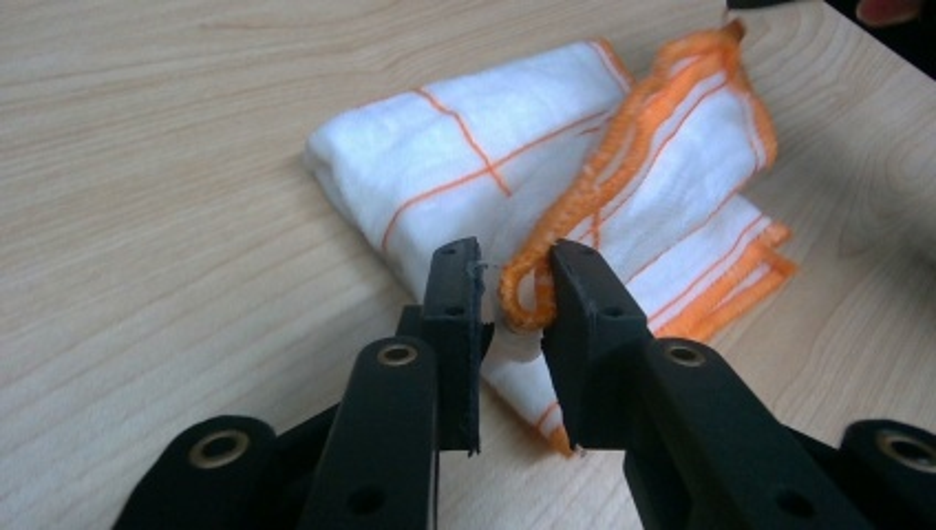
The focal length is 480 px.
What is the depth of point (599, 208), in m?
0.11
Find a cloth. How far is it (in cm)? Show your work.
Position in the image: (535, 151)
Opposite edges: (498, 66), (709, 335)
Size in pixels = √((709 - 498)² + (335 - 66)²) = 342 px
Physical size ≈ 12.4 cm
Depth = focal length × physical size / size in pixels = 480 × 12.4 / 342 = 17.4 cm
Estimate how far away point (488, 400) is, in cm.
13.4
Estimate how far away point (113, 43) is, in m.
0.17
